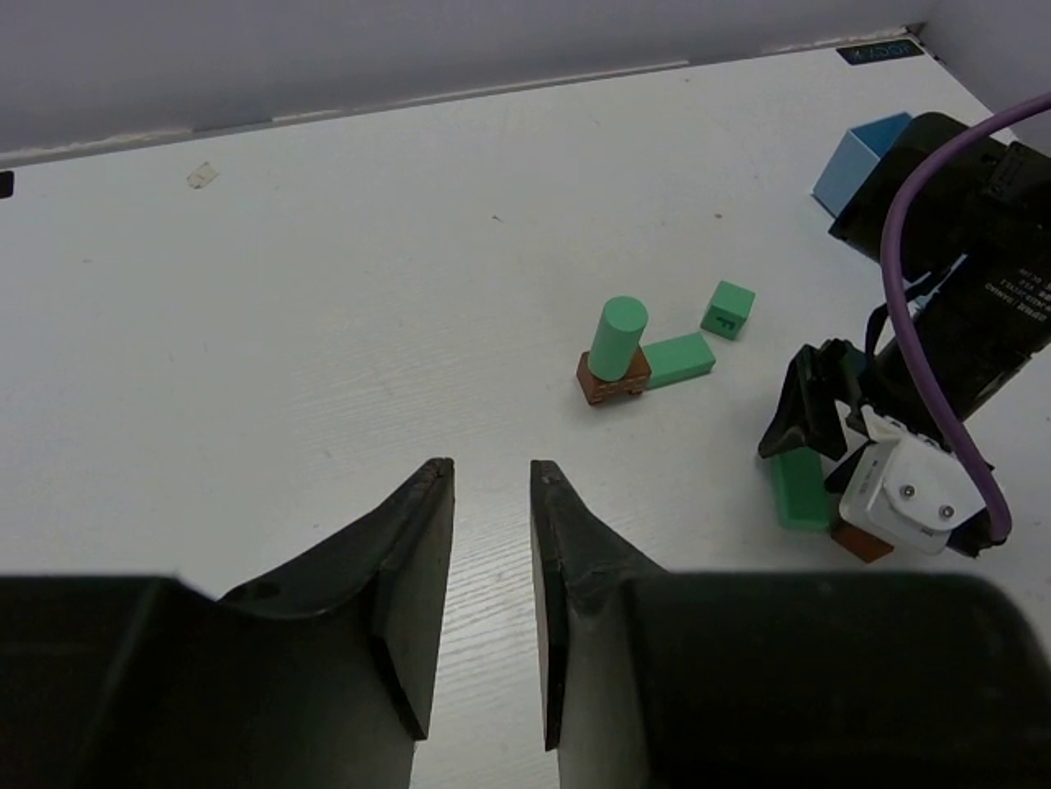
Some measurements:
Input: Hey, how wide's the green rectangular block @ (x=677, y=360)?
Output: about 3.3 cm
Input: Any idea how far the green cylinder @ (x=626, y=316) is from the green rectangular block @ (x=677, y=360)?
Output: about 9.4 cm
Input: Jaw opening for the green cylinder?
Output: about 2.8 cm
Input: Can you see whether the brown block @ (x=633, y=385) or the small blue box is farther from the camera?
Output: the small blue box
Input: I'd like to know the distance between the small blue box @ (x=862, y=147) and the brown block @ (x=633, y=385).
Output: about 30.9 cm
